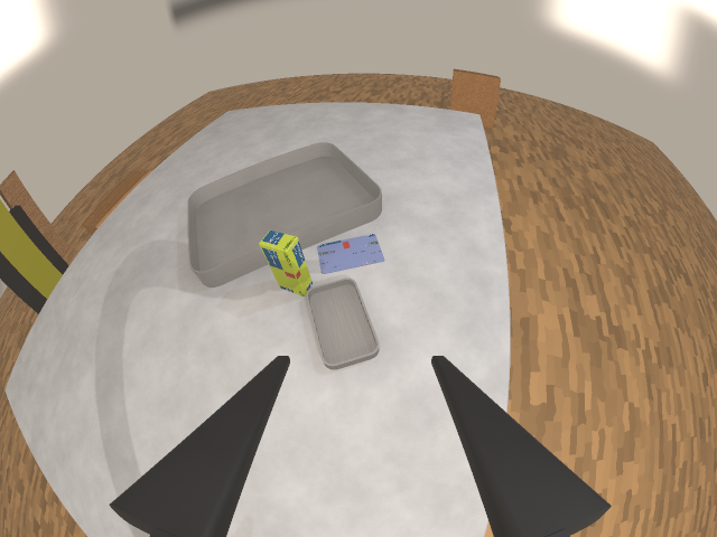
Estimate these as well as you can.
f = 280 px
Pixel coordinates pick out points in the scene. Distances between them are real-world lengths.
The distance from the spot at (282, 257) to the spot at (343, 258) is 0.106 m.
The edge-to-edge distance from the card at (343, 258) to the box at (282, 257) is 0.019 m.
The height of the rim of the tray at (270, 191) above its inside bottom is 0.033 m.
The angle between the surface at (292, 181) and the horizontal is 0 degrees.
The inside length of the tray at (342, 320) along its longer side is 0.100 m.
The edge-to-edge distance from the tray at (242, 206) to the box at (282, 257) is 0.034 m.
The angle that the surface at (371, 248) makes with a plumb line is 90 degrees.
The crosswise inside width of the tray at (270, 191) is 0.235 m.
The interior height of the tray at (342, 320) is 0.010 m.
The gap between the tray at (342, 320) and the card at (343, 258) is 0.023 m.
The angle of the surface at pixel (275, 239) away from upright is 90 degrees.
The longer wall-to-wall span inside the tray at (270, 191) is 0.303 m.
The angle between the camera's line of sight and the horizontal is 51 degrees.
